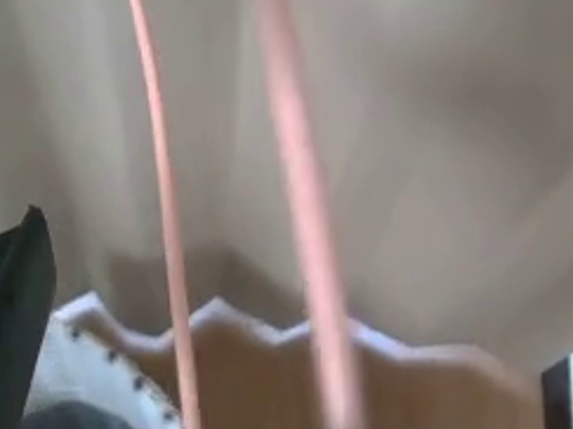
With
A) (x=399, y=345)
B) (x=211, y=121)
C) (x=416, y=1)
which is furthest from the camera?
(x=399, y=345)

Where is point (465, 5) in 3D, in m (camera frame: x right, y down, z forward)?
(0.109, -0.125, 0.476)

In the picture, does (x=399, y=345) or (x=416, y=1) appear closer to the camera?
(x=416, y=1)

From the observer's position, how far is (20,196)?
0.721m

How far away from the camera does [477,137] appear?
0.614 m

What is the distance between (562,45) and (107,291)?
0.624 metres

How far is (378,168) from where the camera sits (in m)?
0.655

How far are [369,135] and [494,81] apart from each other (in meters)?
0.107

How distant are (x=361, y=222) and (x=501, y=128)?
0.203 meters

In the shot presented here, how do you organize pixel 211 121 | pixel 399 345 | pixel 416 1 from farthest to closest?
pixel 399 345 > pixel 211 121 > pixel 416 1

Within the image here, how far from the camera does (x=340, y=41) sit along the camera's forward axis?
50.7cm

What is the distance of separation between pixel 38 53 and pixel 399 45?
9.41 inches

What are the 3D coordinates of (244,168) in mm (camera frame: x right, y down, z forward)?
(-38, -41, 704)

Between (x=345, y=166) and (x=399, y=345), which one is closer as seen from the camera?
(x=345, y=166)

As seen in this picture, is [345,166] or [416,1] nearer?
[416,1]

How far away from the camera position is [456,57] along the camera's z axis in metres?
0.522

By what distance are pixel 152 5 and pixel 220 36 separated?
5.2cm

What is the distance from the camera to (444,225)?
763mm

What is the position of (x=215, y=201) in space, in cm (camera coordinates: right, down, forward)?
(-7.0, -1.2, 77.4)

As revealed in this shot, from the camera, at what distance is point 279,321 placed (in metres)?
1.096

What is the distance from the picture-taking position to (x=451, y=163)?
64.8 cm

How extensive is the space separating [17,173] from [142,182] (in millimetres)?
110

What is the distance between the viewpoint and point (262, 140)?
0.658 meters
